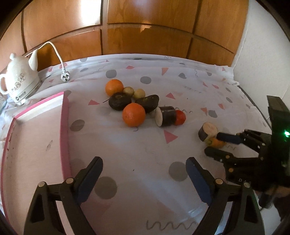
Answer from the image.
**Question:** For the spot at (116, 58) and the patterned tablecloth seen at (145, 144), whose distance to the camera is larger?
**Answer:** The spot at (116, 58)

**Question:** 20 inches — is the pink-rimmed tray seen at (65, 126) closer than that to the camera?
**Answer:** Yep

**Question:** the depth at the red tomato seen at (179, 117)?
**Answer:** 7.6 inches

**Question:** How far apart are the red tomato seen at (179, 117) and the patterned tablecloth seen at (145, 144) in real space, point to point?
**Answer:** 3.1 inches

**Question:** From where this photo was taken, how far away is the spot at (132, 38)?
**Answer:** 13.1 inches

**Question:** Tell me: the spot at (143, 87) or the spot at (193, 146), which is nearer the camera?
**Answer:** The spot at (193, 146)

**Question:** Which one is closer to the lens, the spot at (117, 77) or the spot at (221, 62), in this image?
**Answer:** The spot at (117, 77)

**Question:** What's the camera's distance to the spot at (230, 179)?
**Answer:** 4.0 inches

